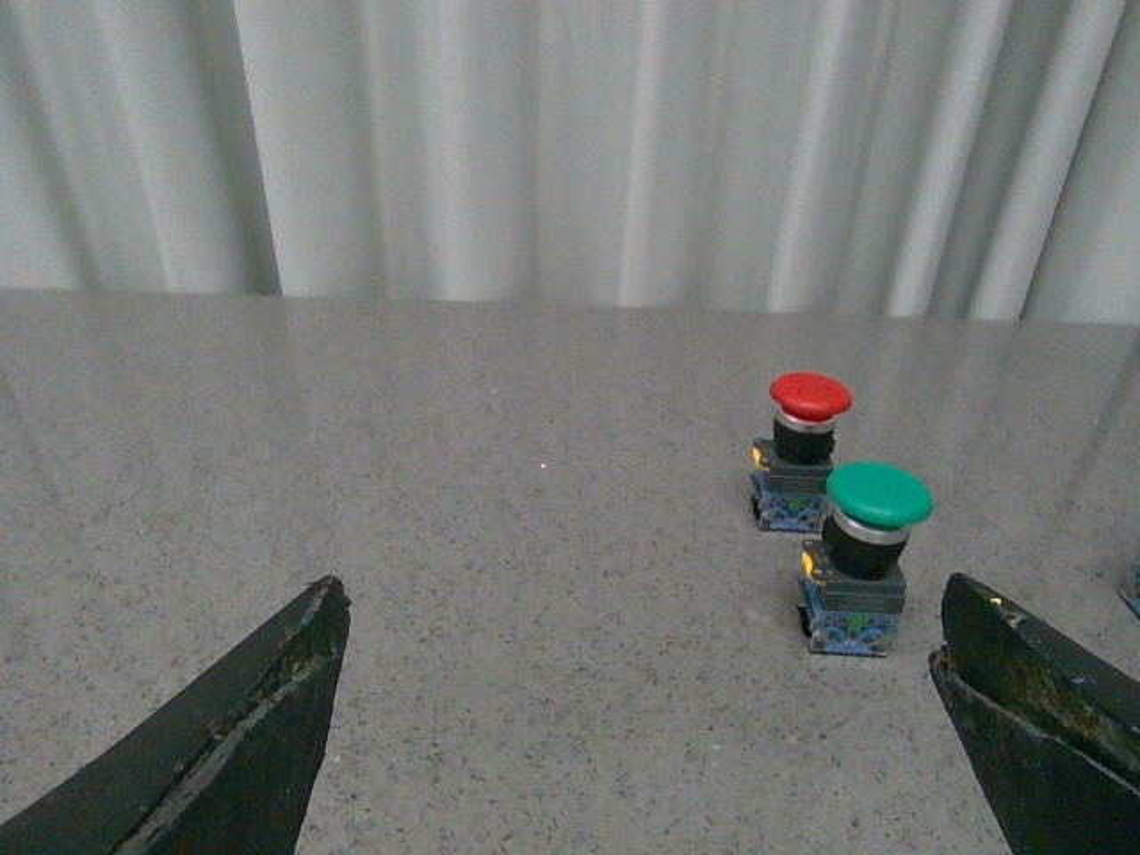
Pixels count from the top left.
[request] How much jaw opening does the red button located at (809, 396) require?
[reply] 4 centimetres.
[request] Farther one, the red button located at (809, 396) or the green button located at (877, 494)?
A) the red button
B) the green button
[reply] A)
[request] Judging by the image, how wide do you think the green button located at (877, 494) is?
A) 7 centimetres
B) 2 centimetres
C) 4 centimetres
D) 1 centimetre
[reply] C)
